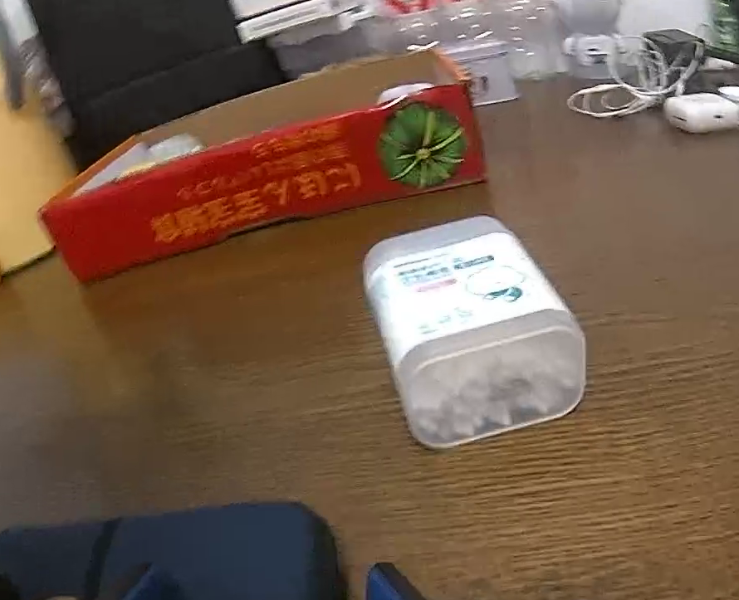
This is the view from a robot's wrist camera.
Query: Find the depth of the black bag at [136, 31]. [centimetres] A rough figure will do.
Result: Roughly 62 cm.
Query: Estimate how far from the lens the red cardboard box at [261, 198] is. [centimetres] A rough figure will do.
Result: Roughly 42 cm.
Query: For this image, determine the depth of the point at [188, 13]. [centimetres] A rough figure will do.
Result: Roughly 61 cm.
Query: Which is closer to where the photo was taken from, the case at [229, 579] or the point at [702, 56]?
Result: The case at [229, 579].
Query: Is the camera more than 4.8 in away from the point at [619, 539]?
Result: Yes.
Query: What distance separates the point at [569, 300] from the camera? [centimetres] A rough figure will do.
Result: Roughly 27 cm.
